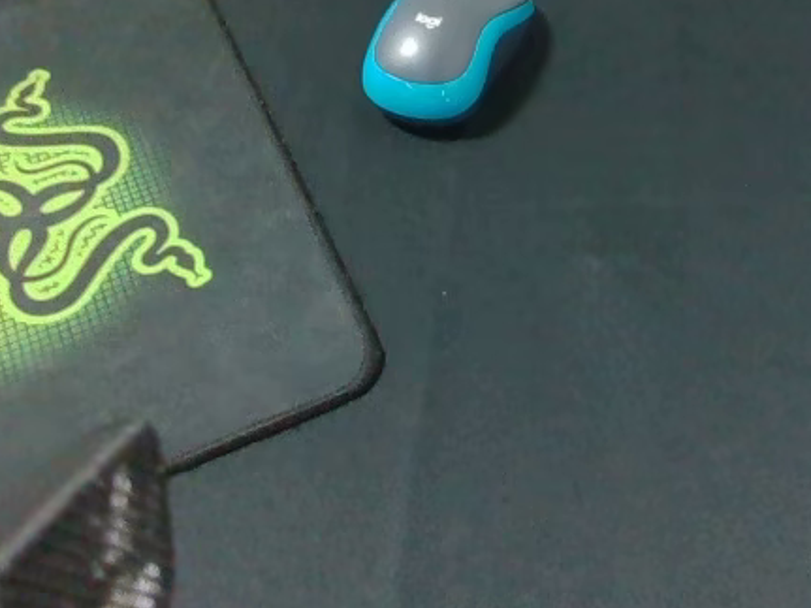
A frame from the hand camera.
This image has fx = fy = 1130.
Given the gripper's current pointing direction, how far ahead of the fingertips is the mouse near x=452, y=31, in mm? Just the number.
381
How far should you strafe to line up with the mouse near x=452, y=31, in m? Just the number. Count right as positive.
-0.049
